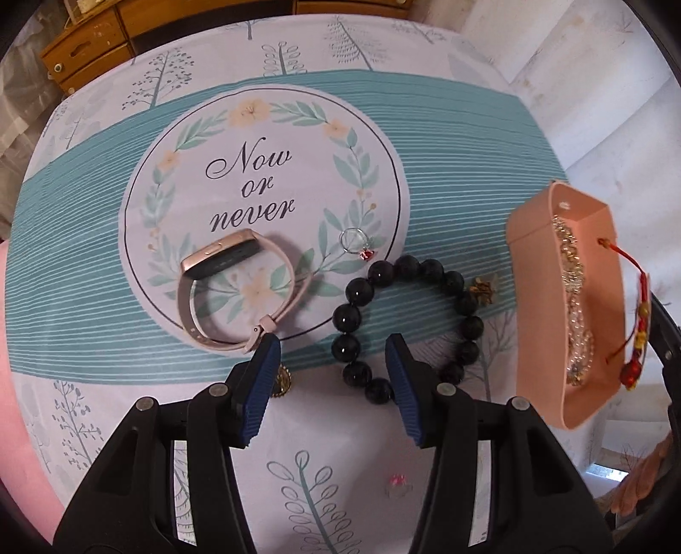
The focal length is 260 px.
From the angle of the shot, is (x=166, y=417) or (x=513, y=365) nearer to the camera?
(x=166, y=417)

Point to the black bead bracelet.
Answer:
[409,324]

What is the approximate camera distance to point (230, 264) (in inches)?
5.40

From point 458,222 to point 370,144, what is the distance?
0.270 feet

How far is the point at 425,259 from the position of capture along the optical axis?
0.476ft

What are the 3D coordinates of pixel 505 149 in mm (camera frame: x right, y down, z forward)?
(162, -113, 191)

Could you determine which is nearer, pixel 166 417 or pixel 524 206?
pixel 166 417

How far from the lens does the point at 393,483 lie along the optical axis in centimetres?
12.0

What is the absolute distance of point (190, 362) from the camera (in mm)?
126

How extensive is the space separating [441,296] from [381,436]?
0.09 metres

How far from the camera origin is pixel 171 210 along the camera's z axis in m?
0.14

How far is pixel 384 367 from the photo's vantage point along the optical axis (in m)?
0.14

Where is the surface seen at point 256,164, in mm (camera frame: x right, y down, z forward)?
(-51, -68, 157)

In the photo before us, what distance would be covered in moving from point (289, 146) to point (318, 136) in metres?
0.02

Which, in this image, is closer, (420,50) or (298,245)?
(298,245)

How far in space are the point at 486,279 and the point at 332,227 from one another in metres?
0.11

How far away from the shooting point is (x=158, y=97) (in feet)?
0.55

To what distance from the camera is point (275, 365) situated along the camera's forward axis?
10.9 cm
